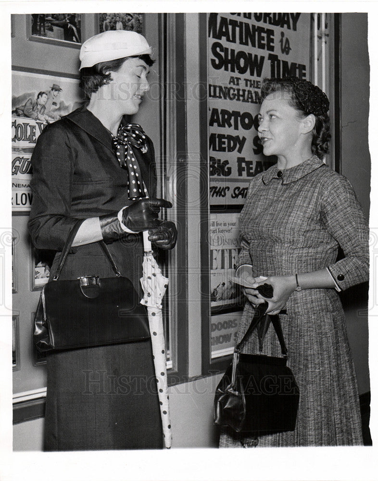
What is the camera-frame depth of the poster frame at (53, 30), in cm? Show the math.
Edge pixels: (30, 30), (82, 30)
True size across the line of sight ≈ 20.3 cm
Size in the image = 82 − 30 = 52 px
Focal length ≈ 520 px
Depth = focal length × true size ÷ size in the image = 520 × 20.3 ÷ 52 = 203.0 cm
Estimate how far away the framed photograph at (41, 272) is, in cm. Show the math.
Edge pixels: (42, 250), (37, 290)
True size across the line of sight ≈ 16.4 cm
Size in the image = √((42 − 37)² + (290 − 250)²) = 40 px
Depth = focal length × true size ÷ size in the image = 520 × 16.4 ÷ 40 = 213.2 cm
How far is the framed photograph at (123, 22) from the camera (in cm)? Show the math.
Edge pixels: (99, 22), (143, 23)
True size across the line of sight ≈ 18.4 cm
Size in the image = √((143 − 99)² + (23 − 22)²) = 44 px
Depth = focal length × true size ÷ size in the image = 520 × 18.4 ÷ 44 = 217.5 cm
